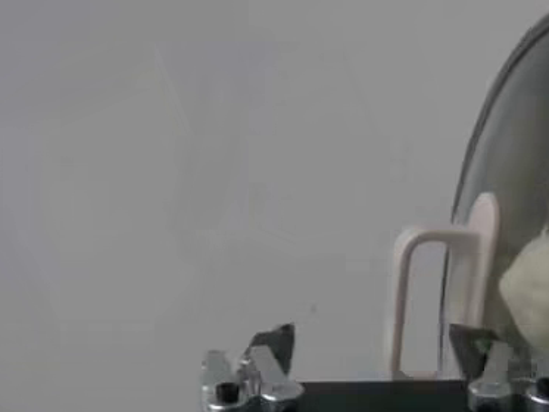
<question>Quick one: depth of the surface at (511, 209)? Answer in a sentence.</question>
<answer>It's about 299 millimeters away.</answer>
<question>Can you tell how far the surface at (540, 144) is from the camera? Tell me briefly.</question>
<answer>Maybe 266 millimeters.</answer>
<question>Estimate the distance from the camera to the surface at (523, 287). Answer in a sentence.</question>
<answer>It's 278 millimeters away.</answer>
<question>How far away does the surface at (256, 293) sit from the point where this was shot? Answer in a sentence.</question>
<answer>The surface at (256, 293) sits about 533 millimeters away.</answer>
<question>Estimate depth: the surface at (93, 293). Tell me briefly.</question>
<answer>Maybe 551 millimeters.</answer>
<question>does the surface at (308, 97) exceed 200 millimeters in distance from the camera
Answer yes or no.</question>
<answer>Yes.</answer>
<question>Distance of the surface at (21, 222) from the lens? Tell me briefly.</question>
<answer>Around 551 millimeters.</answer>
